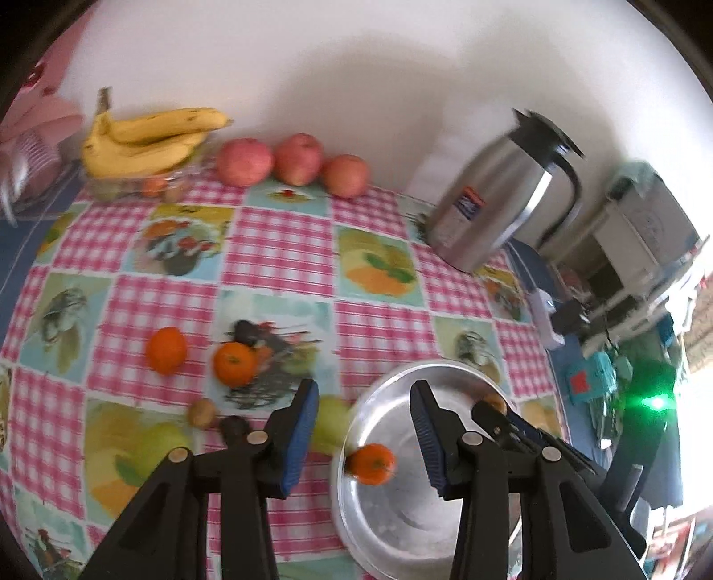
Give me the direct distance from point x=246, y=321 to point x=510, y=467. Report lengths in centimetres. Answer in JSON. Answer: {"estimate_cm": 22}
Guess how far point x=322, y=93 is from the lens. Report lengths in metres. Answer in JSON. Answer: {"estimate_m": 0.30}
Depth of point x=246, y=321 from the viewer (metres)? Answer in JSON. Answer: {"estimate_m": 0.23}
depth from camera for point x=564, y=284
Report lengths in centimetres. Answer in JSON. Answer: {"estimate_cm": 60}
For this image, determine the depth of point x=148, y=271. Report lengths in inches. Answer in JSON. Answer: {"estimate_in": 9}
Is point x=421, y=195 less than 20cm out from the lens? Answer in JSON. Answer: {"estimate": false}
